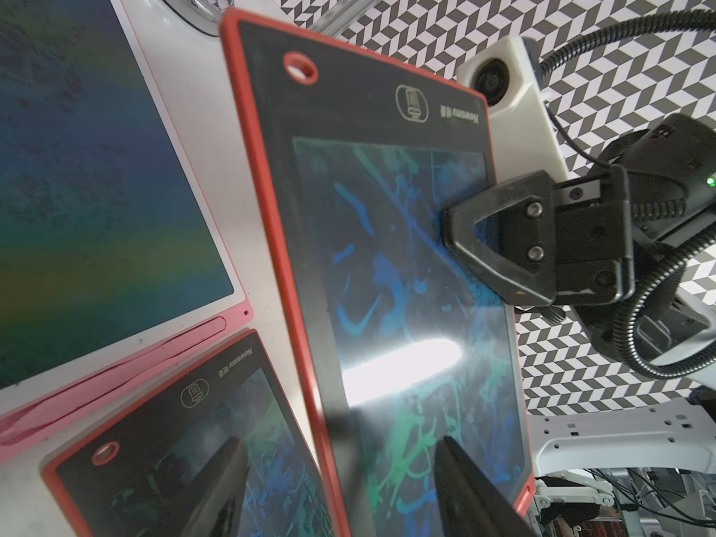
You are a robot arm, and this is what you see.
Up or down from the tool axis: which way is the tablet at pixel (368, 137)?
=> Up
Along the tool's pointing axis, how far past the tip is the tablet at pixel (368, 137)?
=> Around 5.1 cm
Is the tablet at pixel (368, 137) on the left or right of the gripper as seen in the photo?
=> Right
